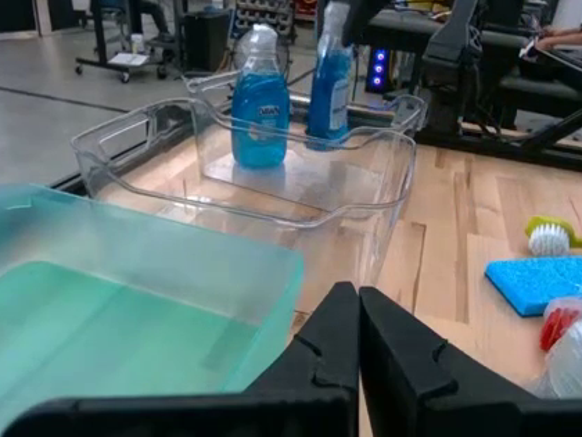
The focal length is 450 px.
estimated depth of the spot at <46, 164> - 93.3 in
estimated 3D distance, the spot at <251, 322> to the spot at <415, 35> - 21.0 in
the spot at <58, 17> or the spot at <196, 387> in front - The spot at <196, 387>
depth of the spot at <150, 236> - 13.8 in
